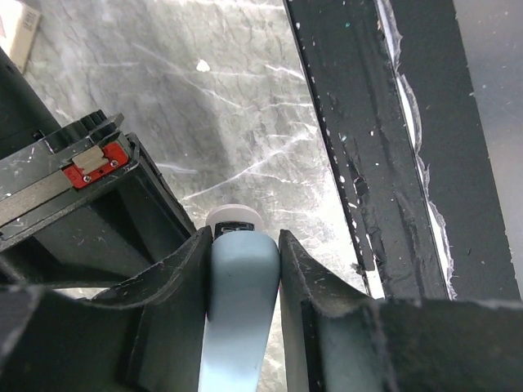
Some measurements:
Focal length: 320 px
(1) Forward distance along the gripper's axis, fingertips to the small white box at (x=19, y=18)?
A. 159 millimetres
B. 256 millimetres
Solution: A
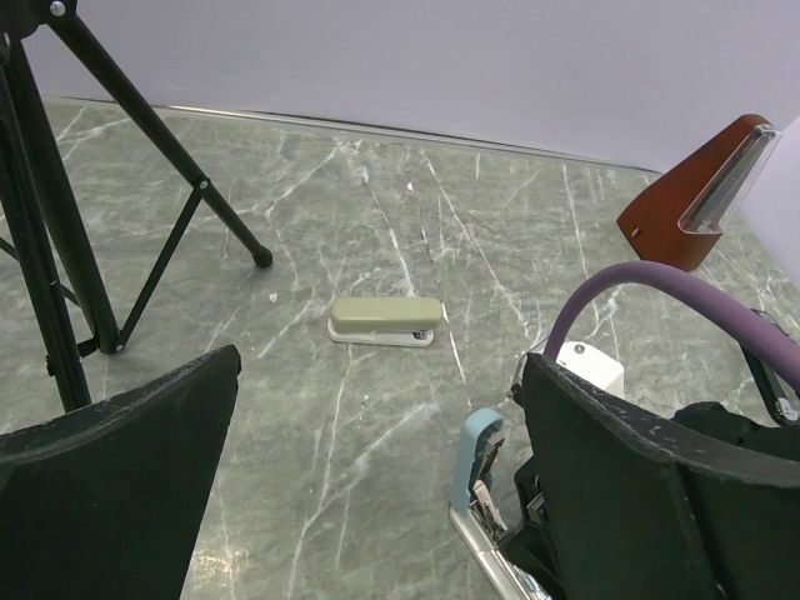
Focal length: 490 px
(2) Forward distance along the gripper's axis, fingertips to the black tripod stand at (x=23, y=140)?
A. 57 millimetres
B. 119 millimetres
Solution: B
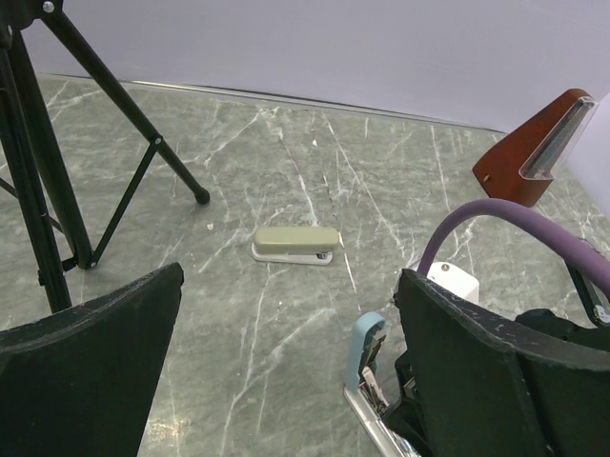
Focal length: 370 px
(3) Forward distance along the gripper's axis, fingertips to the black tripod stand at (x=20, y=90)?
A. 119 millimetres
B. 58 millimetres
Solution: A
